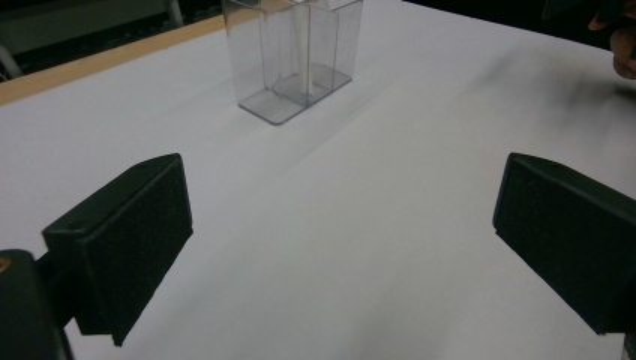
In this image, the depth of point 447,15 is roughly 55.0 centimeters.
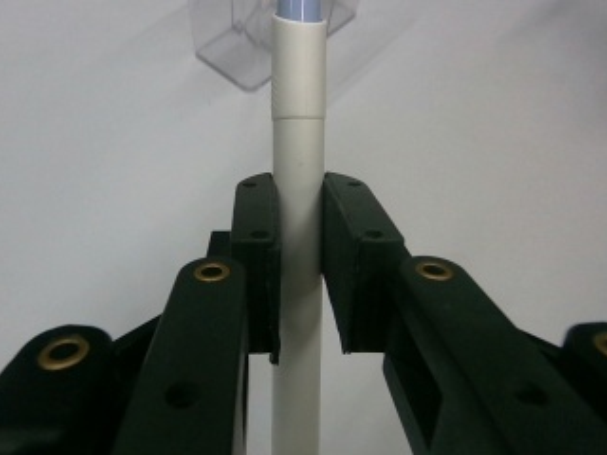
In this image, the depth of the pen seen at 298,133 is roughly 10.0 centimeters.
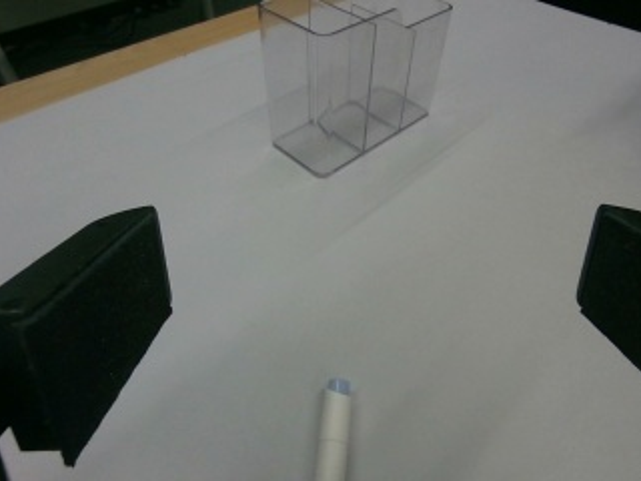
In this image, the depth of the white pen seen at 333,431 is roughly 19.2 centimeters.
